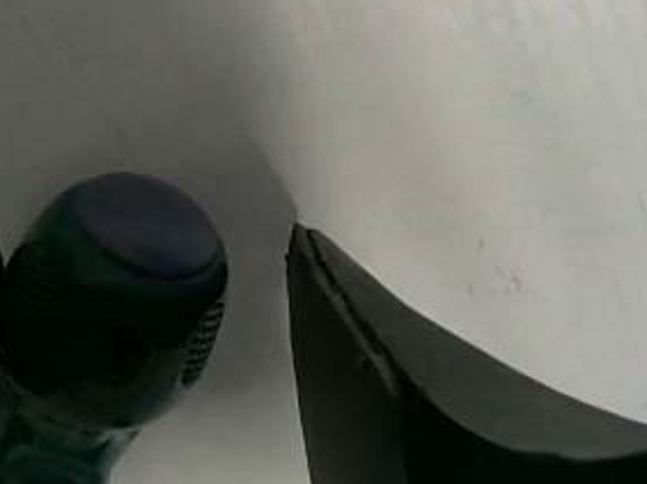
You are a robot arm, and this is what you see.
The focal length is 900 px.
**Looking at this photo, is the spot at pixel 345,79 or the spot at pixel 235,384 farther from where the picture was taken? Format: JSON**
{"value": "spot at pixel 235,384"}

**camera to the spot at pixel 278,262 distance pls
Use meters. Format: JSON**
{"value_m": 0.158}

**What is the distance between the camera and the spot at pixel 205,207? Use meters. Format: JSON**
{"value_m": 0.151}

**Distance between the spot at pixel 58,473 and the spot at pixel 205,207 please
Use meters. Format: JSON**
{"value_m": 0.049}

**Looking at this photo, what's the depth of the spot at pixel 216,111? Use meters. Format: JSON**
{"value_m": 0.142}

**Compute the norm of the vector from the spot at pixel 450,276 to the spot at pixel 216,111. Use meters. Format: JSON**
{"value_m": 0.051}

